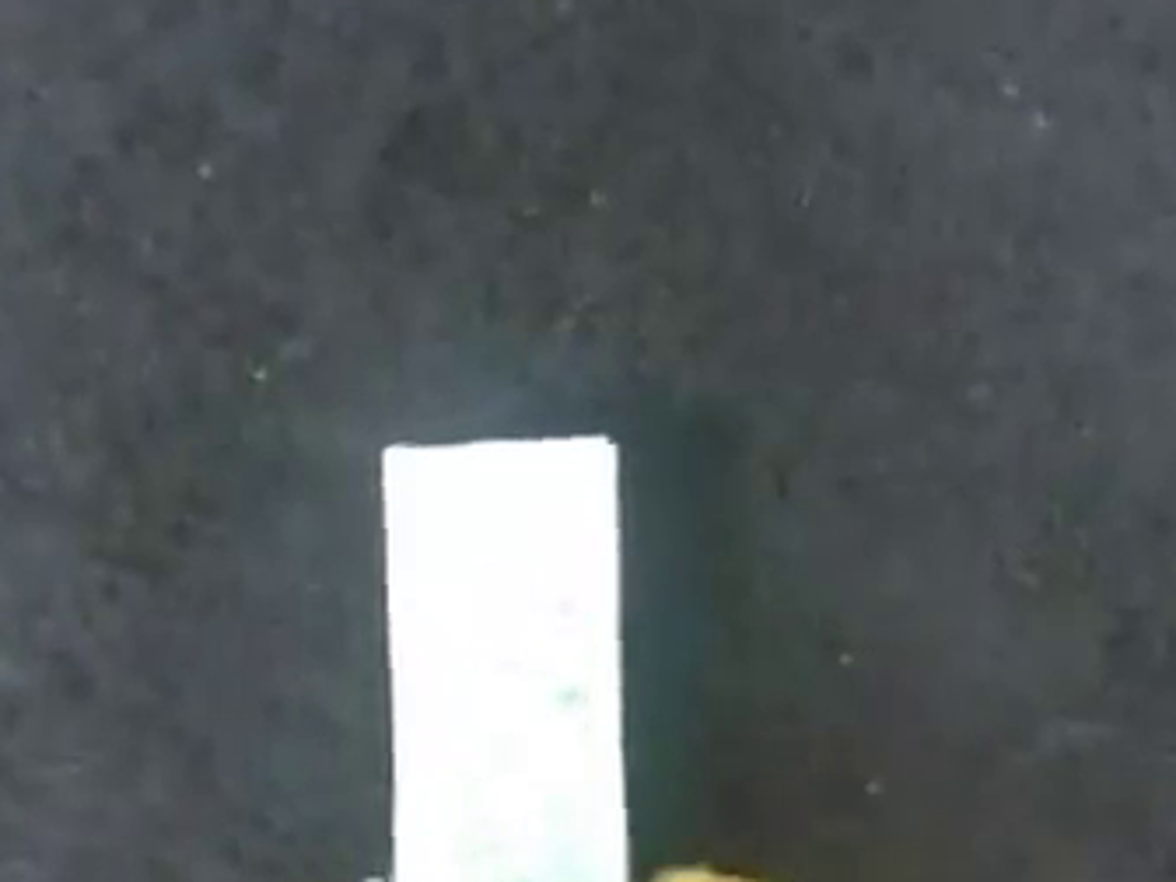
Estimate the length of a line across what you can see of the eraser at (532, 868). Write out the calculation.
Real span ≈ 1.7 cm
Endpoints: (393, 870), (628, 868)
Span in the image = √((628 - 393)² + (870 - 868)²) = 235 px
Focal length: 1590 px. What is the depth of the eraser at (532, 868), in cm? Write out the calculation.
Distance = focal length × real span / span in the image = 1590 × 1.7 / 235 = 11.5 cm
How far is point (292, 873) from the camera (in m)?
0.13
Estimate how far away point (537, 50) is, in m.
0.13
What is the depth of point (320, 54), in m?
0.13
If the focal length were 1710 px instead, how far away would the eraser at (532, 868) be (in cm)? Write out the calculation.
Distance = focal length × real span / span in the image = 1710 × 1.7 / 235 = 12.4 cm
